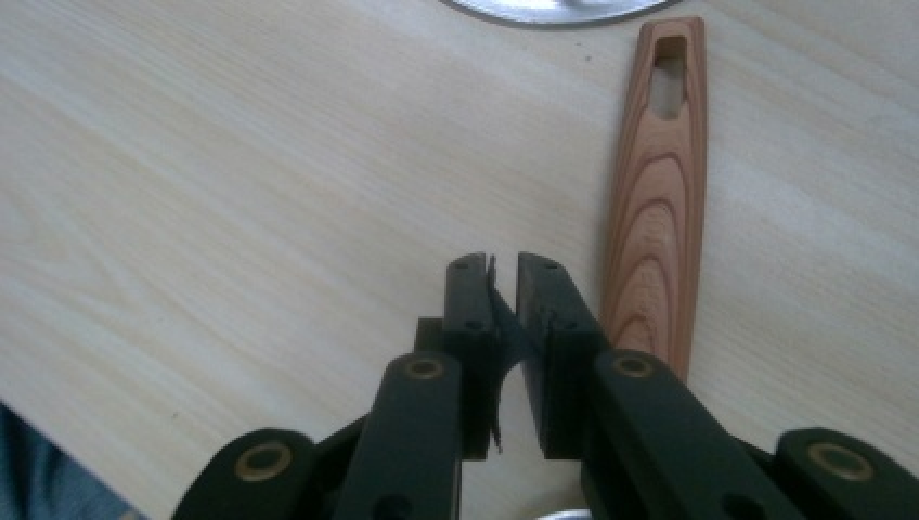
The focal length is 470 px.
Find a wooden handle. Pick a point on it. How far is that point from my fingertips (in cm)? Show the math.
Where the fingertips would meet: pixel (495, 287), depth ≈ 11.2 cm
Wooden handle: pixel (659, 183), depth ≈ 13.0 cm
Forward = object depth - fingertip depth = 13.0 - 11.2 = 1.8 cm
Right of the fingertips ≈ 4.7 cm
Down from the fingertips ≈ -2.8 cm
Straight-line distance = sqrt(forward^2 + right^2 + down^2) = sqrt(1.8^2 + 4.7^2 + (-2.8)^2) = 5.8 cm
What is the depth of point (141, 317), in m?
0.173
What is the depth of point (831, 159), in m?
0.127
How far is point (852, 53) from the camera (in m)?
0.125
